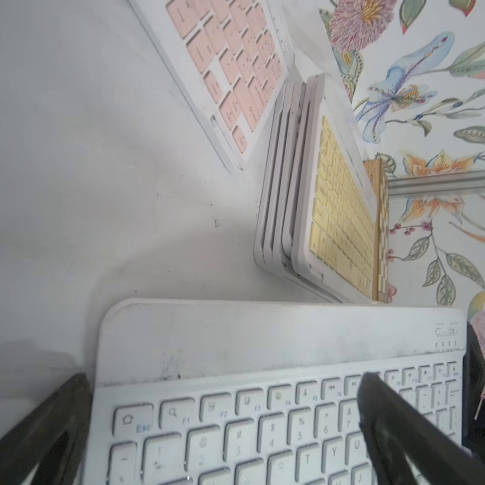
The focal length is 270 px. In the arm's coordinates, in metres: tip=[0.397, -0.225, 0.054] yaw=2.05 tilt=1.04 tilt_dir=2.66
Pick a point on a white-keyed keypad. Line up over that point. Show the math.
White-keyed keypad: at (258, 433)
Going straight down, the gripper lands at: (187, 375)
Error right in the image ≈ 0.028 m
Error up in the image ≈ -0.029 m
Image right, in the arm's axes = (cos(yaw), sin(yaw)) = (cos(2.05), sin(2.05)) = (-0.461, 0.887)
Image up, in the arm's axes = (-sin(yaw), cos(yaw)) = (-0.887, -0.461)
Move = error right × image right + error up × image up = 0.028 × (-0.461, 0.887) + (-0.029) × (-0.887, -0.461) = (0.013, 0.038) m
Goal = tip + move = (0.397, -0.225) + (0.013, 0.038) = (0.410, -0.187) m
Length of the move = √(0.013² + 0.038²) = 0.040 m
Already lined up (within 0.02 m)? 0.040 ≥ 0.02, so no
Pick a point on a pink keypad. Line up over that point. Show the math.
Pink keypad: at (199, 47)
Going straight down, the gripper lands at: (187, 375)
Error right in the image ≈ 0.024 m
Error up in the image ≈ 0.144 m
Image right, in the arm's axes = (cos(yaw), sin(yaw)) = (cos(2.05), sin(2.05)) = (-0.461, 0.887)
Image up, in the arm's axes = (-sin(yaw), cos(yaw)) = (-0.887, -0.461)
Move = error right × image right + error up × image up = 0.024 × (-0.461, 0.887) + 0.144 × (-0.887, -0.461) = (-0.139, -0.045) m
Goal = tip + move = (0.397, -0.225) + (-0.139, -0.045) = (0.258, -0.270) m
Length of the move = √((-0.139)² + (-0.045)²) = 0.146 m
Already lined up (within 0.02 m)? 0.146 ≥ 0.02, so no
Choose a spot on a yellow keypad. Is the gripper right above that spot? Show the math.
Yellow keypad: at (341, 226)
Going straight down, the gripper lands at: (187, 375)
Error right in the image ≈ 0.169 m
Error up in the image ≈ 0.064 m
Image right, in the arm's axes = (cos(yaw), sin(yaw)) = (cos(2.05), sin(2.05)) = (-0.461, 0.887)
Image up, in the arm's axes = (-sin(yaw), cos(yaw)) = (-0.887, -0.461)
Move = error right × image right + error up × image up = 0.169 × (-0.461, 0.887) + 0.064 × (-0.887, -0.461) = (-0.135, 0.120) m
Goal = tip + move = (0.397, -0.225) + (-0.135, 0.120) = (0.262, -0.105) m
Length of the move = √((-0.135)² + 0.120²) = 0.181 m
Lined up (within 0.02 m)? 0.181 ≥ 0.02, so no
